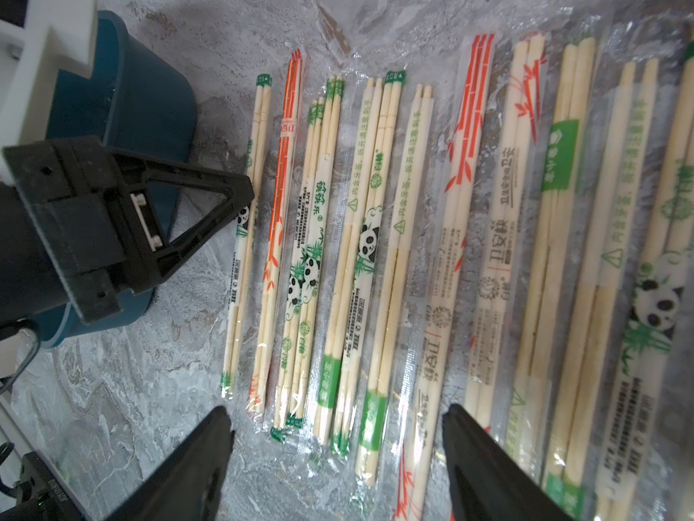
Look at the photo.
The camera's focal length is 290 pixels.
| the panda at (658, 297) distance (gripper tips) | 12 cm |
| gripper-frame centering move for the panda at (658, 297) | 11 cm right, 3 cm up |
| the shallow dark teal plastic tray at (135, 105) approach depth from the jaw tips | 16 cm |
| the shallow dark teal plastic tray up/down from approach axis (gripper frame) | 9 cm up |
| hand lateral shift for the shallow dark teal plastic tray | 15 cm left |
